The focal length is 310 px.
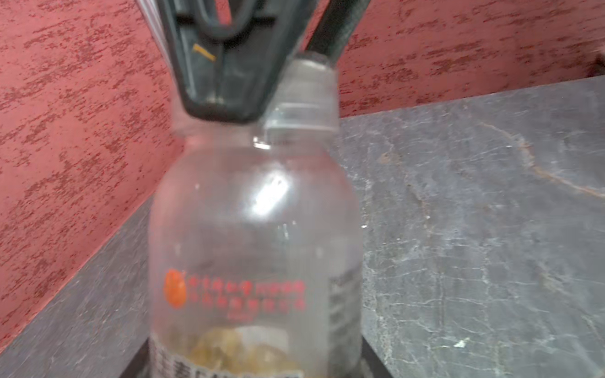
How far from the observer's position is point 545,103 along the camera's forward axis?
449mm

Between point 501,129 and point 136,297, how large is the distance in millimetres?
509

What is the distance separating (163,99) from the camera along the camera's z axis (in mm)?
664

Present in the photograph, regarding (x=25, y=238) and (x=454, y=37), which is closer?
(x=25, y=238)

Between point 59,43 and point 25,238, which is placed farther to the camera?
point 59,43

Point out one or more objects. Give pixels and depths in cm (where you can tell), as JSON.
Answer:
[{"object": "clear amber plastic bottle", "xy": [255, 234]}, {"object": "small yellow-orange softgel pills", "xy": [245, 360], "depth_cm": 5.5}]

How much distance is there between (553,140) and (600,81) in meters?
0.137

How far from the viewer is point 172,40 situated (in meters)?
0.049

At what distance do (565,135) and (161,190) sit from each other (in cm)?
46.3

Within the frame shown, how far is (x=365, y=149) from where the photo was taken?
0.491m

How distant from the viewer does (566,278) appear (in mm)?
273

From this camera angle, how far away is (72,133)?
1.556 ft

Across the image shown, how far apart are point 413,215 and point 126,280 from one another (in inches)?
14.92

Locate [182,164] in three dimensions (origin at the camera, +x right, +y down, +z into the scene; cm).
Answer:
(-2.6, -0.5, 6.4)

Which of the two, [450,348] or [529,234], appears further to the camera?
[529,234]

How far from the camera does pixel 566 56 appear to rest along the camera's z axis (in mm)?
518

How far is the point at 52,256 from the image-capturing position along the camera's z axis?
1.469 ft

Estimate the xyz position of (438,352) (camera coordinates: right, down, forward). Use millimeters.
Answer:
(95, 110, 253)
